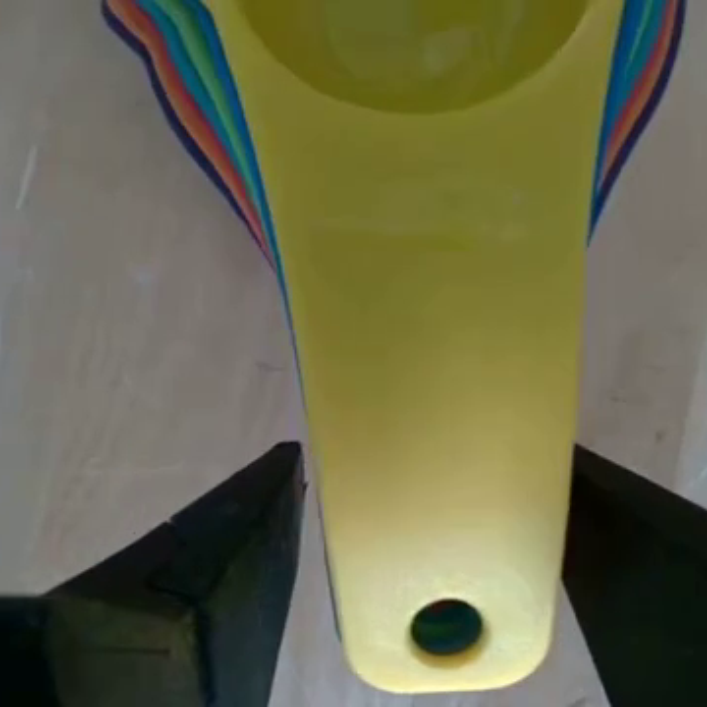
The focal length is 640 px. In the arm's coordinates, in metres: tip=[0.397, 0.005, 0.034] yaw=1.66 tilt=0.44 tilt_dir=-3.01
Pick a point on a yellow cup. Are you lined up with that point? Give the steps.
Yellow cup: at (413, 40)
Where the gripper would land: (419, 465)
Offset right in the image ≈ -0.004 m
Offset up in the image ≈ 0.042 m
Image right, in the arm's axes = (cos(yaw), sin(yaw)) = (cos(1.66), sin(1.66)) = (-0.089, 0.996)
Image up, in the arm's axes = (-sin(yaw), cos(yaw)) = (-0.996, -0.089)
Move = offset right × image right + offset up × image up = -0.004 × (-0.089, 0.996) + 0.042 × (-0.996, -0.089) = (-0.041, -0.008) m
Target = tip + move = (0.397, 0.005) + (-0.041, -0.008) = (0.356, -0.003) m
Distance to move = √((-0.041)² + (-0.008)²) = 0.042 m
Lined up (within 0.02 m)? 0.042 ≥ 0.02, so no
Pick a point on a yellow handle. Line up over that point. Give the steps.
Yellow handle: at (436, 393)
Where the gripper would land: (419, 465)
Offset right in the image ≈ -0.001 m
Offset up in the image ≈ 0.011 m
Image right, in the arm's axes = (cos(yaw), sin(yaw)) = (cos(1.66), sin(1.66)) = (-0.089, 0.996)
Image up, in the arm's axes = (-sin(yaw), cos(yaw)) = (-0.996, -0.089)
Move = offset right × image right + offset up × image up = -0.001 × (-0.089, 0.996) + 0.011 × (-0.996, -0.089) = (-0.011, -0.002) m
Target = tip + move = (0.397, 0.005) + (-0.011, -0.002) = (0.386, 0.003) m
Distance to move = √((-0.011)² + (-0.002)²) = 0.011 m
Lined up to begin with (within 0.02 m)? 0.011 < 0.02, so yes
